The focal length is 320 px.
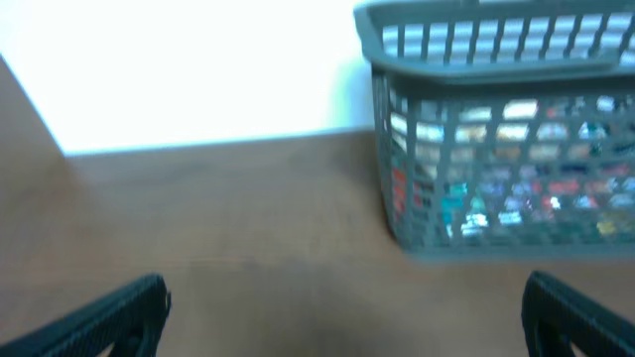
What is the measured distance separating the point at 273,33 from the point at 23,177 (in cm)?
56.6

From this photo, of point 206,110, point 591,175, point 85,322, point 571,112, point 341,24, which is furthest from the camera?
point 206,110

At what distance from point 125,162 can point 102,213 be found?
0.537 ft

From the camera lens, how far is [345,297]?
40.3 cm

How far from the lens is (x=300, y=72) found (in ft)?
2.12

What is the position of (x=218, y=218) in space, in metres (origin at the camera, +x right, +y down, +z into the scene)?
(-0.165, 0.065, 0.529)

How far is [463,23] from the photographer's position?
468 millimetres

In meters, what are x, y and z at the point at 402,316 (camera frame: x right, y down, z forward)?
(0.098, 0.162, 0.378)

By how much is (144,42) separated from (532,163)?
65.1cm

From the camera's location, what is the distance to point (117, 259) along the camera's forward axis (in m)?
0.47

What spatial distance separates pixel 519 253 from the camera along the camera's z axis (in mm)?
419

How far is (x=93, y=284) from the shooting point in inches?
17.29

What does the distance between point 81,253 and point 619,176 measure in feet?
2.26

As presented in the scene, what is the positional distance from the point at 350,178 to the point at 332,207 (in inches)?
3.27

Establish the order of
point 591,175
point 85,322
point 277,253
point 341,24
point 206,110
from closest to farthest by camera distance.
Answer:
point 85,322 → point 591,175 → point 277,253 → point 341,24 → point 206,110

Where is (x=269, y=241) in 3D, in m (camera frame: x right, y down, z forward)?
(-0.075, 0.093, 0.483)

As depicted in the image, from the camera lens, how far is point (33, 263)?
0.47m

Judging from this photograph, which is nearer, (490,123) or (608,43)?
(490,123)

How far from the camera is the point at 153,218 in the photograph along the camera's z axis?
53.8 centimetres

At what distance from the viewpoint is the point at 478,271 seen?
42.1 cm

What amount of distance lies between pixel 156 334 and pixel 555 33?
0.61 m

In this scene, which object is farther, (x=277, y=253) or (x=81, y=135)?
(x=81, y=135)

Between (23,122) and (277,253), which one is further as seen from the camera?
(23,122)
